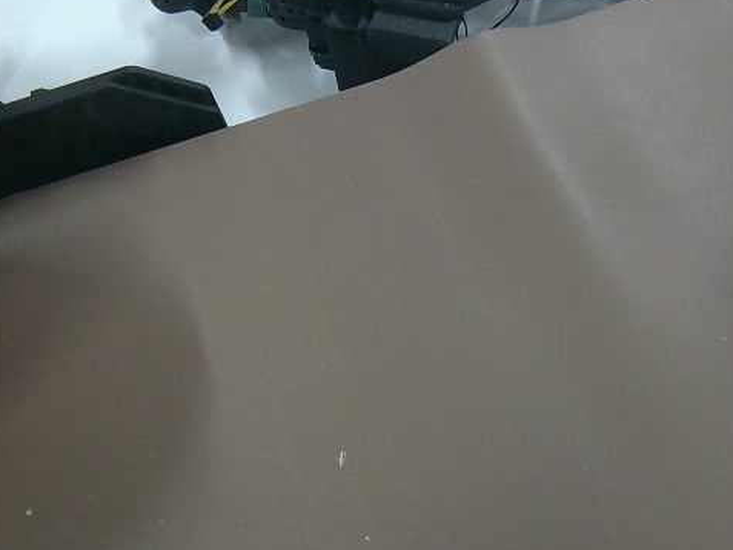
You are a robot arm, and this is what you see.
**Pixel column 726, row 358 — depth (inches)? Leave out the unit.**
13.1

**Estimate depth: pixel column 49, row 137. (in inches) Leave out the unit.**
15.7

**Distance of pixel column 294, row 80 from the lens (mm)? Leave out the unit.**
561

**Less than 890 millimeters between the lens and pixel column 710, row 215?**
yes

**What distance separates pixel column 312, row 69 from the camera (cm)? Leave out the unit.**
56.3

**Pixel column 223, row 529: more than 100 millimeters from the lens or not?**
yes

